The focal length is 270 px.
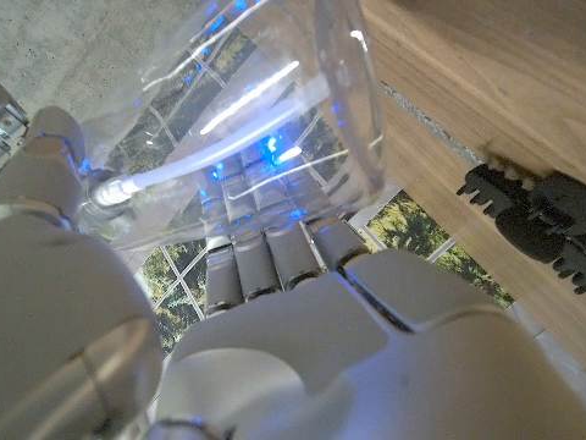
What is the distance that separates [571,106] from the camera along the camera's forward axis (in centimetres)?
16.4

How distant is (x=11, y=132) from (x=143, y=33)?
2.236 feet

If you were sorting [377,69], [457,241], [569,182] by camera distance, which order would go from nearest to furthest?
1. [569,182]
2. [377,69]
3. [457,241]

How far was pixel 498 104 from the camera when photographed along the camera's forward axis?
0.20 m

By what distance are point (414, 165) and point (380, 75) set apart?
0.15 meters

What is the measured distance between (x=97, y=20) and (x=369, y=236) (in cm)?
76.0

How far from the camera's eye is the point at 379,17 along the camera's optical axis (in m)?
0.23

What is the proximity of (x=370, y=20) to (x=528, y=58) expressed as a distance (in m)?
0.12

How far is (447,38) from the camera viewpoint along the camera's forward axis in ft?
0.63

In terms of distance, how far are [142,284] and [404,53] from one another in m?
0.73

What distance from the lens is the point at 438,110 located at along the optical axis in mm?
259

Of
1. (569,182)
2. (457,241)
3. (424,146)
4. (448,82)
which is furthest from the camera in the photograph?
(457,241)

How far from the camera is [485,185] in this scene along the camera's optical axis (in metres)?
0.23

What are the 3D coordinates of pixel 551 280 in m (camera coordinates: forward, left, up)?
(0.328, -0.265, -0.059)

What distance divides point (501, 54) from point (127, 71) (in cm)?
83.9

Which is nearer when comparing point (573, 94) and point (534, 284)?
point (573, 94)

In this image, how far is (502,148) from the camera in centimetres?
23.0

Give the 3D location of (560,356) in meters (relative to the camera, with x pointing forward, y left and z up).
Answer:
(0.453, -0.380, -0.181)

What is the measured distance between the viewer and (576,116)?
166 mm

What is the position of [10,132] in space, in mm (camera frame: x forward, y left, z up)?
(162, 194, 56)

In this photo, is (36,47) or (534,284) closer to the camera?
(534,284)

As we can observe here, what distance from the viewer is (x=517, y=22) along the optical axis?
153 millimetres

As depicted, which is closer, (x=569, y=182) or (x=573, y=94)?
(x=573, y=94)
